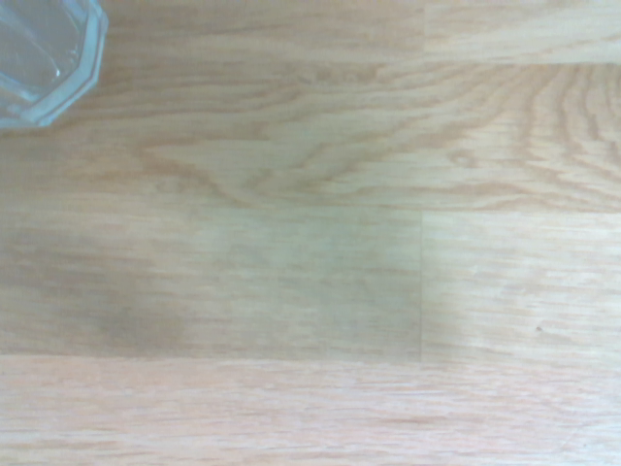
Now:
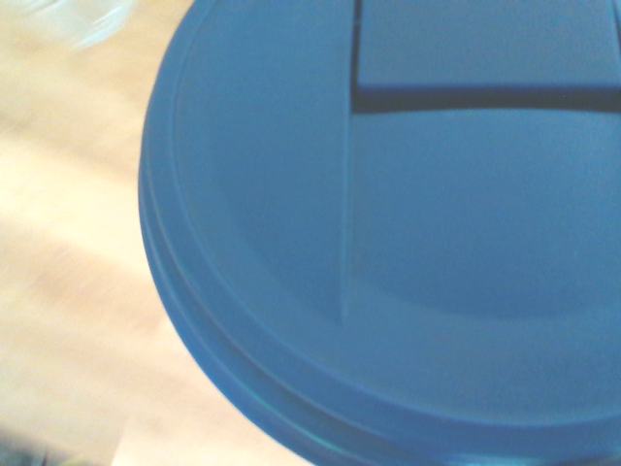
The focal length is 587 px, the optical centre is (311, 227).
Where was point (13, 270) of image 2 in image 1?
out of view
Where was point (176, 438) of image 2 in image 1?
out of view
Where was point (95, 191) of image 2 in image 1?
[199, 372]
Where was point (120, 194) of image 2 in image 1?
[256, 362]
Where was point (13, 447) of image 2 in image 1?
out of view
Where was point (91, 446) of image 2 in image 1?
out of view
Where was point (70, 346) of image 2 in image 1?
out of view
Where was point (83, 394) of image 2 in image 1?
out of view
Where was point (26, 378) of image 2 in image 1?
out of view
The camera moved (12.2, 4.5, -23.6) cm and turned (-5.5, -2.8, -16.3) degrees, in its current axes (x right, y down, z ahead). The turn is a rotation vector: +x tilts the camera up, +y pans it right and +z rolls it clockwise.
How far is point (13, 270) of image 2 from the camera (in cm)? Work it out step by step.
In image 1: out of view, so can't triangulate
Estimated depth: about 43.4 cm
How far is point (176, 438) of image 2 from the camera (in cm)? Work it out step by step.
In image 1: out of view, so can't triangulate
Estimated depth: about 43.0 cm
